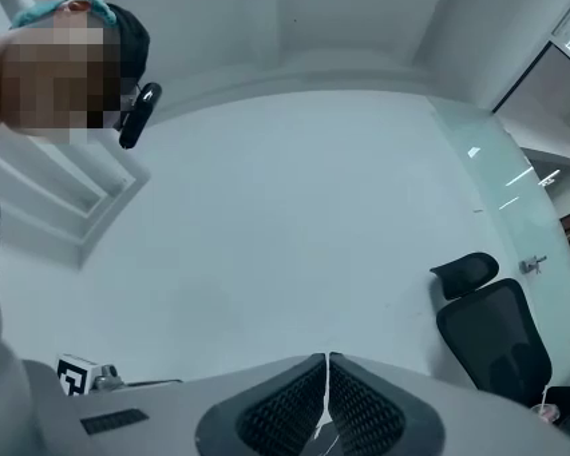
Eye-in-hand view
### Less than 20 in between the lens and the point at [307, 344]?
No

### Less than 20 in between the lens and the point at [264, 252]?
No

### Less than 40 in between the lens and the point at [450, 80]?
No

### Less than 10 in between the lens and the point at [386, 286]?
No

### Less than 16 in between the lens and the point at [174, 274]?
No

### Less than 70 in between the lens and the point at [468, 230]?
Yes

